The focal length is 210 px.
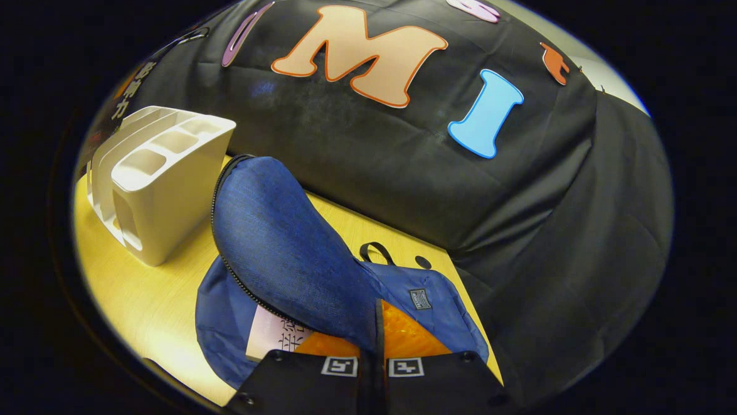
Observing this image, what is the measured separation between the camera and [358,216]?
58.4cm

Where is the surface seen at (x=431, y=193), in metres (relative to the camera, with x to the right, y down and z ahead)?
(0.178, -0.048, 0.554)

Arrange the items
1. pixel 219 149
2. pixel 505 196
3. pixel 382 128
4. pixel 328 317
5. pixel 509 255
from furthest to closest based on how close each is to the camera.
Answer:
1. pixel 509 255
2. pixel 505 196
3. pixel 382 128
4. pixel 219 149
5. pixel 328 317

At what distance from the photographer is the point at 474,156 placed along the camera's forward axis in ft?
1.629

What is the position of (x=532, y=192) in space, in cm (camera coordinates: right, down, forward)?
(56.5, -6.9, 53.0)

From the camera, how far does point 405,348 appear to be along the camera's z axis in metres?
0.077

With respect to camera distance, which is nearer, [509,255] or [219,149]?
[219,149]

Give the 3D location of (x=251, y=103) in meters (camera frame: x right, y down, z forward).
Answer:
(-0.341, -0.348, 0.441)

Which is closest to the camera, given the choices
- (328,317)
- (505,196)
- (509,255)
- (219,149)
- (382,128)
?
(328,317)

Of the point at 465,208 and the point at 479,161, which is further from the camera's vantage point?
the point at 465,208

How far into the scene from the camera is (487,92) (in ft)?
1.326

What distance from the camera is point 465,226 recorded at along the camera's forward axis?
604mm

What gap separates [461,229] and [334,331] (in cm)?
61.6

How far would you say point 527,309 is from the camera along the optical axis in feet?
1.639

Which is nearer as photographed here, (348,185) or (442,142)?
(442,142)

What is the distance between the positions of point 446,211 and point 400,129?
307 mm

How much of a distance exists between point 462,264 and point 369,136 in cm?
60.1

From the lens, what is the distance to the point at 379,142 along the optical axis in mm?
495

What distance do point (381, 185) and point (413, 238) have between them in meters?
0.217

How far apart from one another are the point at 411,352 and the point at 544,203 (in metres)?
0.792

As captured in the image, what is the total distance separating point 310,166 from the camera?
53.7 centimetres

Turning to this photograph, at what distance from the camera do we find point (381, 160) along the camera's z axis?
20.39 inches

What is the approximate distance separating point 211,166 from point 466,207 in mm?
646
